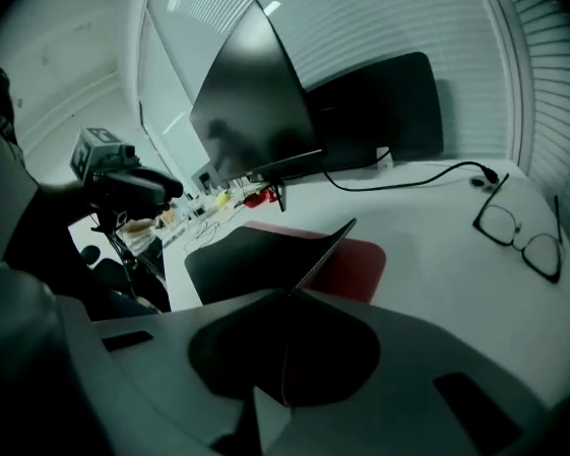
<question>From the camera, how far is the red underside @ (354, 264)? Roughly is fine. Answer in a sentence.</question>
<answer>The distance between the lens and the red underside @ (354, 264) is 19 centimeters.</answer>
<question>For this image, determine the depth of point (266, 226). Roughly is fine. Answer in a sentence.</question>
<answer>From where the picture was taken, point (266, 226) is about 39 centimeters away.</answer>
<question>Quick check: how far is point (274, 198) from point (393, 170)? Roughly is fine. Answer in a sentence.</question>
<answer>As the crow flies, point (274, 198) to point (393, 170) is 37 centimeters.</answer>
<question>Estimate depth: point (249, 186). Roughly is fine. Answer in a sentence.</question>
<answer>Point (249, 186) has a depth from the camera of 86 centimeters.</answer>
